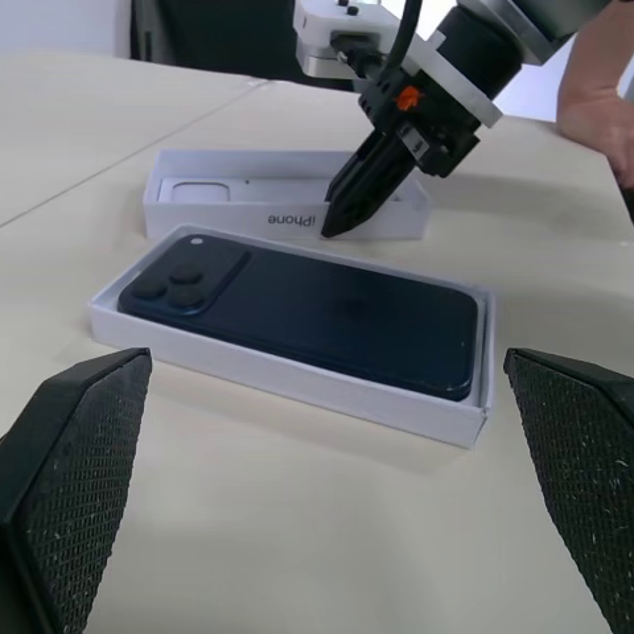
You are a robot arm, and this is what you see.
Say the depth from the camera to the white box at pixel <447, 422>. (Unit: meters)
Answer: Estimated at 0.19 meters.
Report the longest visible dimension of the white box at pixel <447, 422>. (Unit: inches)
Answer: 7 inches end to end.
